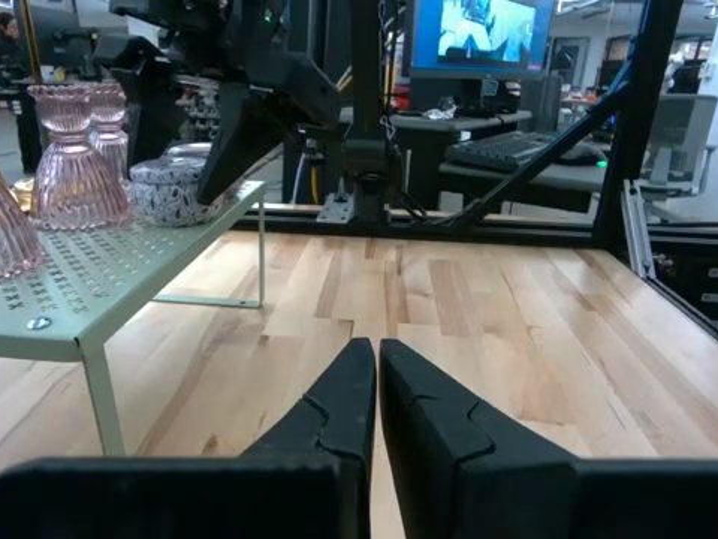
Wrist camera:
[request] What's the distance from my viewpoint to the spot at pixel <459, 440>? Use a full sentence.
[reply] The camera sees the spot at pixel <459, 440> at a depth of 6 centimeters.
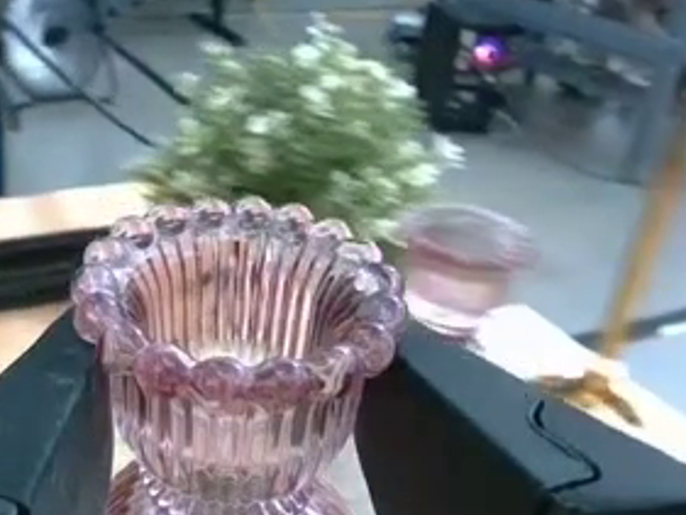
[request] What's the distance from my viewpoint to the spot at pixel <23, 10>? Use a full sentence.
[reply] The camera sees the spot at pixel <23, 10> at a depth of 306 centimeters.
